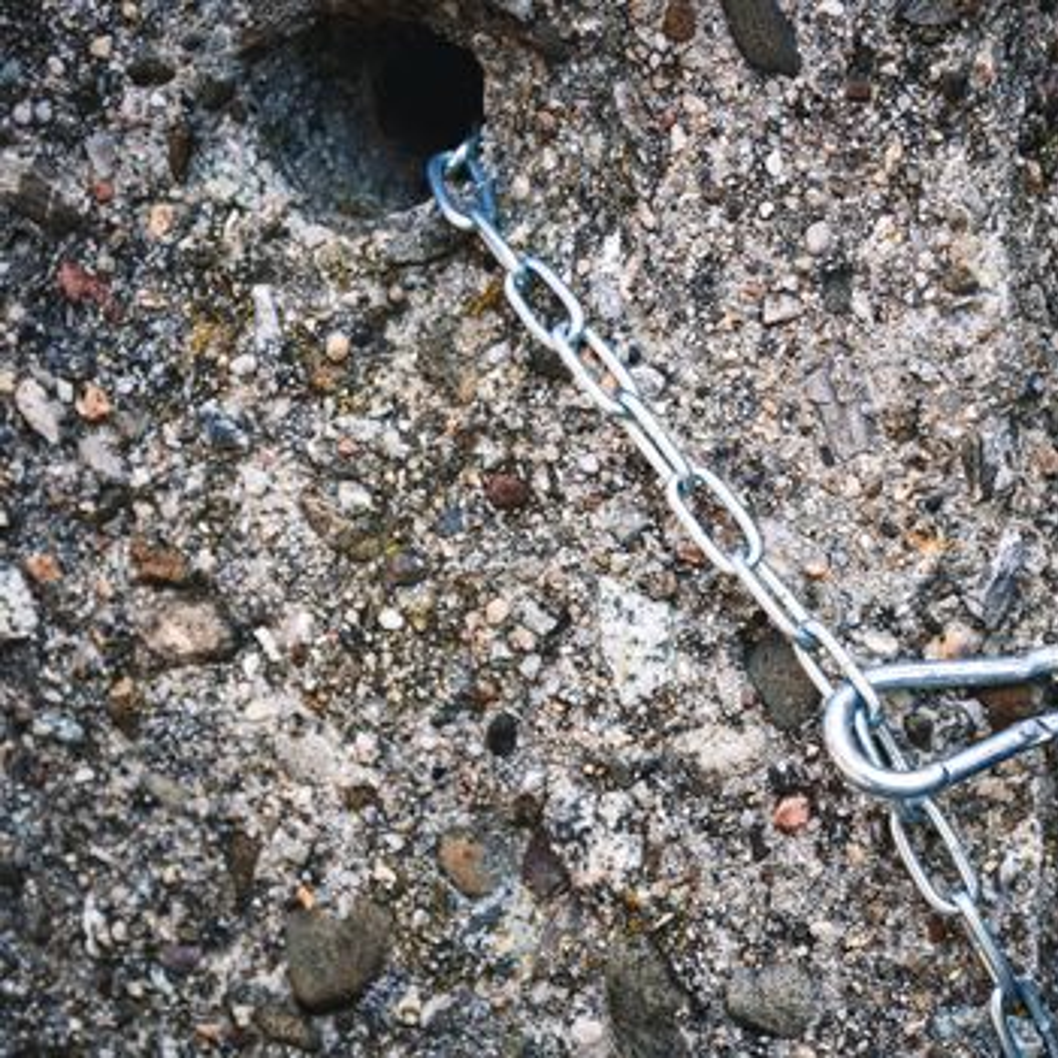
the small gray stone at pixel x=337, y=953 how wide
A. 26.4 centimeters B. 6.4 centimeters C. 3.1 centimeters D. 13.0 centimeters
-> C
